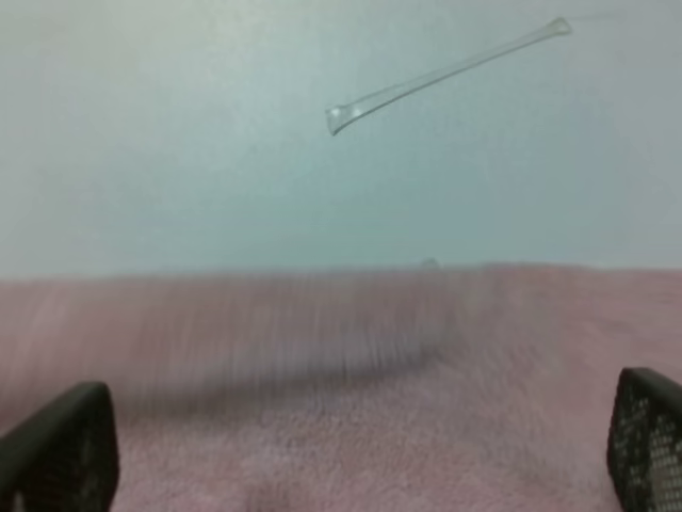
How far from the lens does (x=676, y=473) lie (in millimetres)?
100

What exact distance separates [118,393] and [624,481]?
0.540ft

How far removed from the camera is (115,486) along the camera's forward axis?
0.119 m

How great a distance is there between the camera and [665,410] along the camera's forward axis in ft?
0.335

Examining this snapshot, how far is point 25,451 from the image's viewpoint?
91mm

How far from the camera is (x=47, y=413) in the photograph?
102 millimetres

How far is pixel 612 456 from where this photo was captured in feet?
0.400

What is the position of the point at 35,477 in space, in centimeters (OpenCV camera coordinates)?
(-4.2, 3.0, 9.1)

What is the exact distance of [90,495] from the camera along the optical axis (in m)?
0.107

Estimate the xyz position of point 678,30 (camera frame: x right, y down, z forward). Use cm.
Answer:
(12.2, -8.3, 23.3)

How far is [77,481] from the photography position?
0.103 m

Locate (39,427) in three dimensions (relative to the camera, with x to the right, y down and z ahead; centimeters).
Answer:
(-4.5, 2.5, 9.8)

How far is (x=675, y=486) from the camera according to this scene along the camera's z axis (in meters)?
0.101
